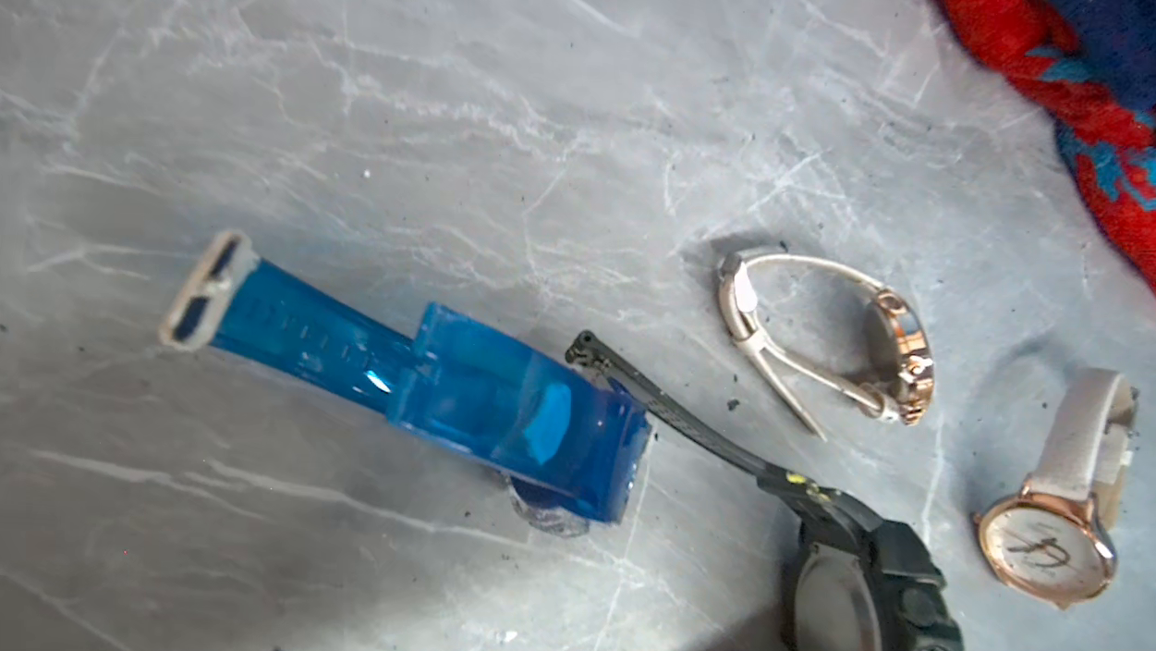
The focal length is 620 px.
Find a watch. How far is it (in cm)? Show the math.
Pixel: (1042, 528)
Endpoints: (1018, 589), (1135, 418)
Apparent size = √((1135 − 1018)² + (589 − 418)²) = 207 px
Physical size ≈ 6.5 cm
Depth = focal length × physical size / apparent size = 620 × 6.5 / 207 = 19.5 cm
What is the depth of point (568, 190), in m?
0.183
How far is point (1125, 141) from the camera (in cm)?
20.8
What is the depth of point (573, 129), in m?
0.186
